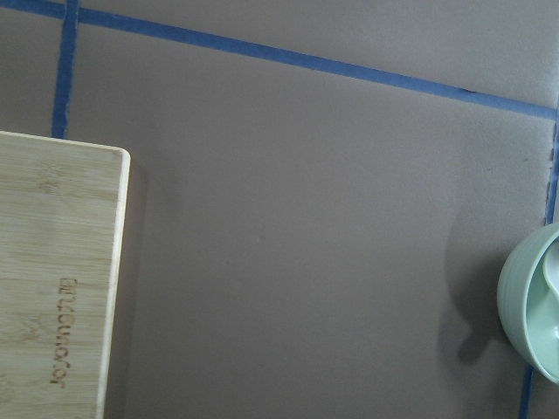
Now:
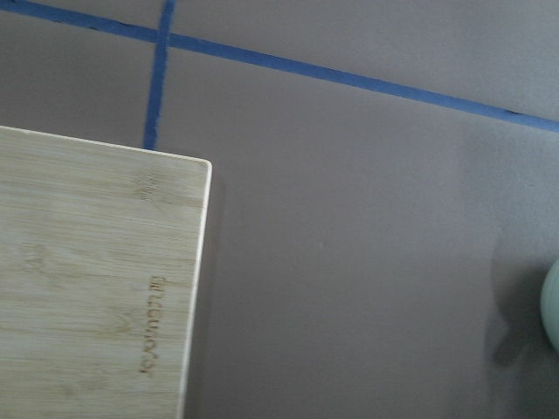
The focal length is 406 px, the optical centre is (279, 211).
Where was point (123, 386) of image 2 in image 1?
[34, 398]
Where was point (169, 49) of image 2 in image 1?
[78, 25]
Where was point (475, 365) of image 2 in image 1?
[429, 362]
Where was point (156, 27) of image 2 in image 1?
[63, 1]
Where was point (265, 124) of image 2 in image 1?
[190, 107]
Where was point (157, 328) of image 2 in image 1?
[69, 334]
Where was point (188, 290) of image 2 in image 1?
[103, 292]
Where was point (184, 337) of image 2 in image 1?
[101, 343]
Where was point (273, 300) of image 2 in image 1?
[205, 300]
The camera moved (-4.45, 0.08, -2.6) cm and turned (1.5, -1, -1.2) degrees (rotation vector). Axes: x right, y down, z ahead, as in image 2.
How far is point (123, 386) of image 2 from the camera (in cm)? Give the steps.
In image 1: (34, 398)
Lens distortion: small
With the camera's turn undone = (34, 398) rotated by (-1.5, 1, 1.2) degrees = (37, 404)
Parallax in x = 37 - 123 = -86 px
Pixels from centre = 37 - 279 = -242 px
Depth = (focal length · move right - pixels from centre · move ahead) / parallax = (406 · (-4.45) - (-242) · (-2.6)) / (-86) = (-1806.7 - 629.2) / (-86) = -2435.9 / (-86) = 28.3 cm
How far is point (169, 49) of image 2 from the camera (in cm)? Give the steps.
In image 1: (78, 25)
Lens distortion: small
With the camera's turn undone = (78, 25) rotated by (-1.5, 1, 1.2) degrees = (93, 35)
Parallax in x = 93 - 169 = -76 px
Pixels from centre = 93 - 279 = -186 px
Depth = (focal length · move right - pixels from centre · move ahead) / parallax = (406 · (-4.45) - (-186) · (-2.6)) / (-76) = (-1806.7 - 483.6) / (-76) = -2290.3 / (-76) = 30.1 cm
